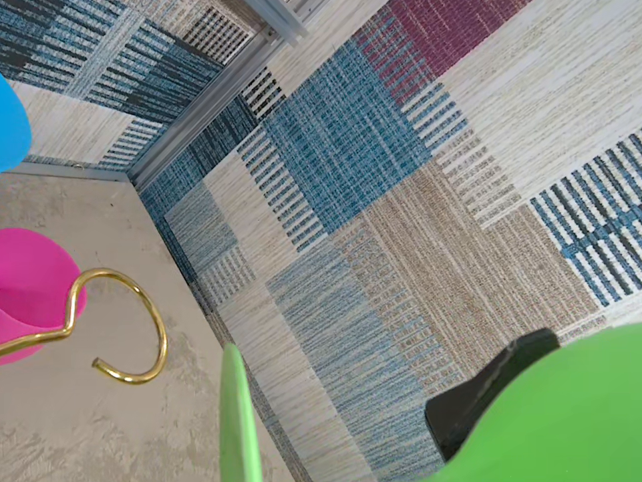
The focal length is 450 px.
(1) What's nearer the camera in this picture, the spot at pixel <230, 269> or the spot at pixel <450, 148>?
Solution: The spot at pixel <450, 148>
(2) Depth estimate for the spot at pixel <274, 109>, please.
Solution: 76.2 centimeters
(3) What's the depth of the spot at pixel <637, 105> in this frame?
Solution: 60.9 centimeters
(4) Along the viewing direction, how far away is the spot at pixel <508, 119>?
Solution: 65.4 centimeters
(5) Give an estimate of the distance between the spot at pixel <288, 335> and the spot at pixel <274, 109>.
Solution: 36.3 centimeters
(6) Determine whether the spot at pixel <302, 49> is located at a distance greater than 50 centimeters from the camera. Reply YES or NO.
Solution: YES
